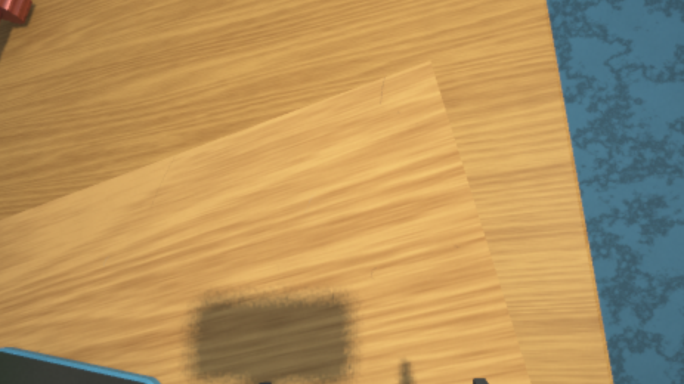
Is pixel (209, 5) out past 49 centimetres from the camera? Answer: No.
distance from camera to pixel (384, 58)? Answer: 25.2 centimetres.
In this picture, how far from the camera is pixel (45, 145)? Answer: 32.8 centimetres.
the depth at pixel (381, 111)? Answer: 24.6 centimetres.
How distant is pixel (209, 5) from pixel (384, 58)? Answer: 14.0 centimetres.
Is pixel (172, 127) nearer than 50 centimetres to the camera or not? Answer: Yes.
